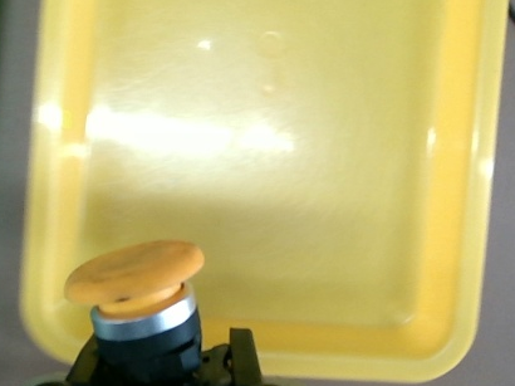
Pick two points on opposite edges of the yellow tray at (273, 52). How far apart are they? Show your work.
Actual span ≈ 26.5 cm
Opposite edges: (35, 101), (494, 132)
Apparent span = √((494 - 35)² + (132 - 101)²) = 460 px
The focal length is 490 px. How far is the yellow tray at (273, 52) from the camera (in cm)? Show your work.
Depth = focal length · actual span / apparent span = 490 · 26.5 / 460 = 28.2 cm
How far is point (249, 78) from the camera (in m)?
0.301
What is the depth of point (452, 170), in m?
0.297
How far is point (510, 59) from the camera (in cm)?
31.3
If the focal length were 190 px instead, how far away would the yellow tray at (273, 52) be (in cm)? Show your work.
Depth = focal length · actual span / apparent span = 190 · 26.5 / 460 = 10.9 cm
